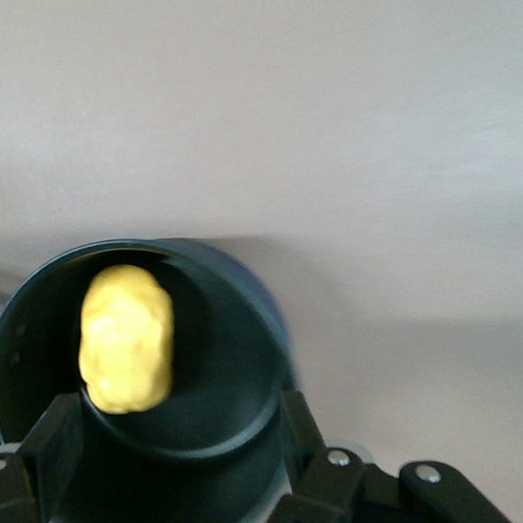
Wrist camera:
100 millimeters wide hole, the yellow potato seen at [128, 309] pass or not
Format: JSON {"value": true}
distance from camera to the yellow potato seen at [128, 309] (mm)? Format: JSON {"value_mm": 253}
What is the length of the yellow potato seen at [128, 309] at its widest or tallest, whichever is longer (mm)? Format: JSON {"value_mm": 85}
